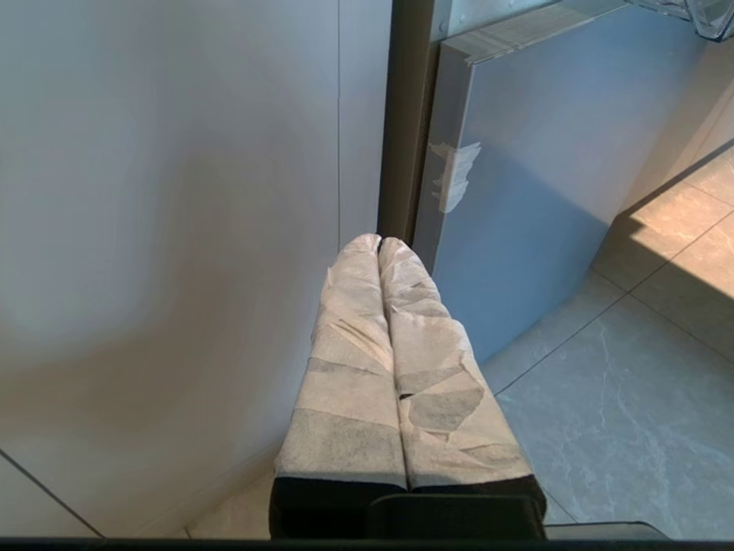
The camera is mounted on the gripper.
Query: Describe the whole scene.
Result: A gripper with two fingers wrapped in pale tape points forward between a large smooth pale panel on the left and a thick blue-grey panel on the right. The blue-grey panel has a torn piece of whitish tape on its edge. Below is a grey tiled floor, with a patch of warm light at the right and part of a clear object in the top right corner.
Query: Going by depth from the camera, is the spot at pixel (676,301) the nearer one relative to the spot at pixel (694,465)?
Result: nope
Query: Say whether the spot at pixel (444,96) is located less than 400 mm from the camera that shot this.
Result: nope
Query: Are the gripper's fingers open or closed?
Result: The gripper's fingers are closed.
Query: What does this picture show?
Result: It shows a tape-wrapped gripper in front of a pale panel and a blue-grey door-like panel above a tiled floor.
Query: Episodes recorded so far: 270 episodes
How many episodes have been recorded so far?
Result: 270 episodes
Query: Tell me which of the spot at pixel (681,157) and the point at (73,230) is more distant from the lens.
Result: spot at pixel (681,157)
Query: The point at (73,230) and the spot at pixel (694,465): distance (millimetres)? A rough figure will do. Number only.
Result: 1172
